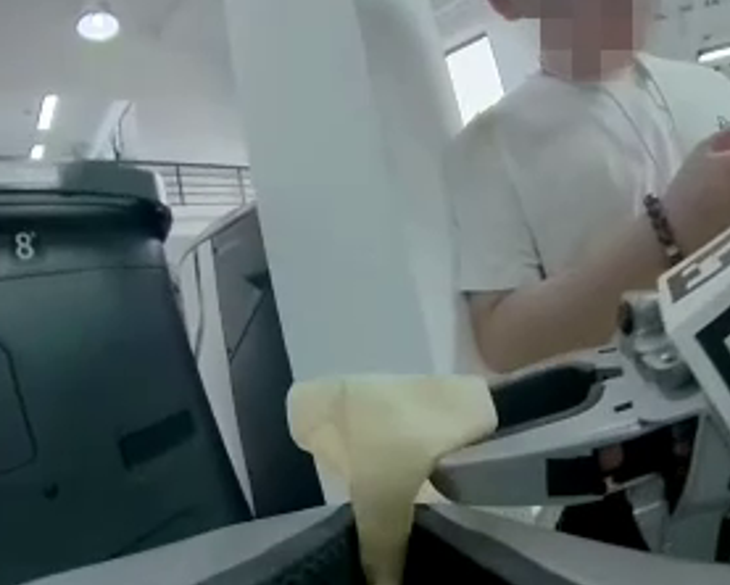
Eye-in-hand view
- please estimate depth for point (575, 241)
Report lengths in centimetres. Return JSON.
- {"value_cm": 39.9}
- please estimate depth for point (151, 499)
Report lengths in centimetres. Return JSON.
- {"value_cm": 41.3}
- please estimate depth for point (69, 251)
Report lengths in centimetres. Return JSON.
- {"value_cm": 39.8}
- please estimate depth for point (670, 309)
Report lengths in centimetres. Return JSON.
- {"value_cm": 12.7}
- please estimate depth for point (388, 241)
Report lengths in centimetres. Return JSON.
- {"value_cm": 40.8}
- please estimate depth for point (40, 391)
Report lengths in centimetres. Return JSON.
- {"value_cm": 34.2}
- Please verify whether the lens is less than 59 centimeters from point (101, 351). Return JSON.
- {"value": true}
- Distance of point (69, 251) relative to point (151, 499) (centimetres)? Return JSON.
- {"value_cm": 30.6}
